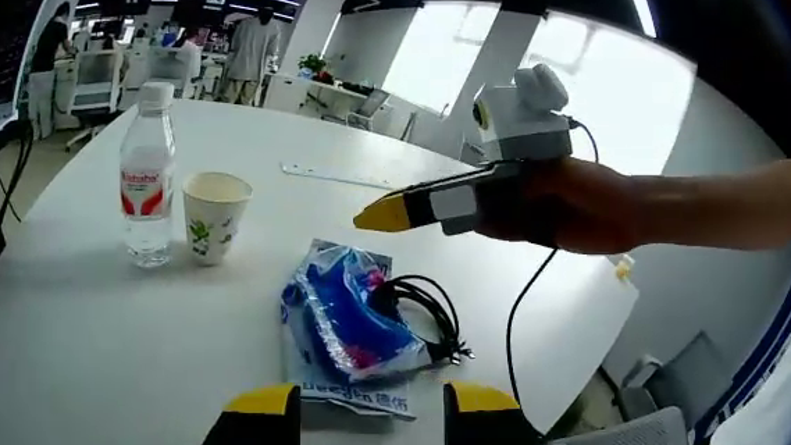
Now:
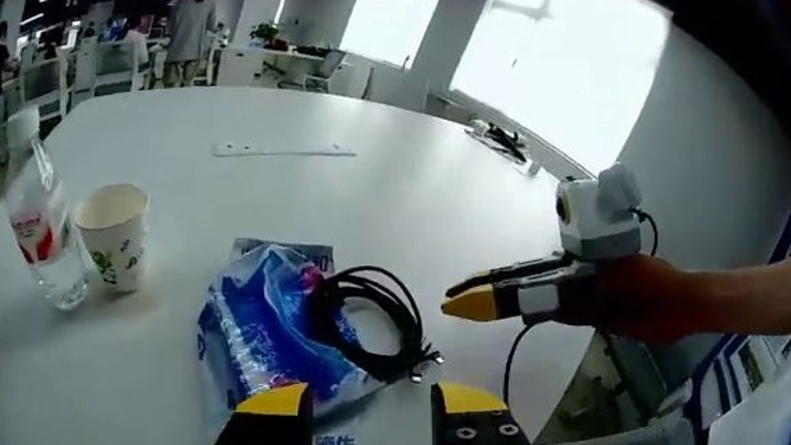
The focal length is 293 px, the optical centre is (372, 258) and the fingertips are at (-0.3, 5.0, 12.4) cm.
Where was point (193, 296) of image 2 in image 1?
[273, 278]
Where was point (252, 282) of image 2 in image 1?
[331, 272]
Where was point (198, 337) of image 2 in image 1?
[281, 307]
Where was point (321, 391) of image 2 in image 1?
[384, 356]
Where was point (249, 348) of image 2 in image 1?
[329, 320]
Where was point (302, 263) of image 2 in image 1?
[369, 266]
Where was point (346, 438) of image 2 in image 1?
[400, 398]
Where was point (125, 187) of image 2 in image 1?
[226, 176]
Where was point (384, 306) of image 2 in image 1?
[428, 308]
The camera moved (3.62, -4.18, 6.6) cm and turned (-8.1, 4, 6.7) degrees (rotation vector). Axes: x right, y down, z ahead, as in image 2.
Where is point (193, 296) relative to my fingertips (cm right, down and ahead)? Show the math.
Match in image 1: (273, 278)
Lens distortion: too large to triangulate
Depth ≈ 22.8 cm
Right of the camera ≈ -16.2 cm
Down from the camera ≈ 3.5 cm
Offset = (right, down, depth) - fingertips = (-16.2, 3.5, 22.8) - (-0.3, 5.0, 12.4) = (-15.9, -1.5, 10.4) cm
If I closed now, would that point be between the fingertips? no
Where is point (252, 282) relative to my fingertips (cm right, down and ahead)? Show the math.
Match in image 1: (331, 272)
Lens distortion: too large to triangulate
Depth ≈ 21.9 cm
Right of the camera ≈ -9.6 cm
Down from the camera ≈ 2.0 cm
Offset = (right, down, depth) - fingertips = (-9.6, 2.0, 21.9) - (-0.3, 5.0, 12.4) = (-9.3, -3.0, 9.5) cm
If I closed now, would that point be between the fingertips? no
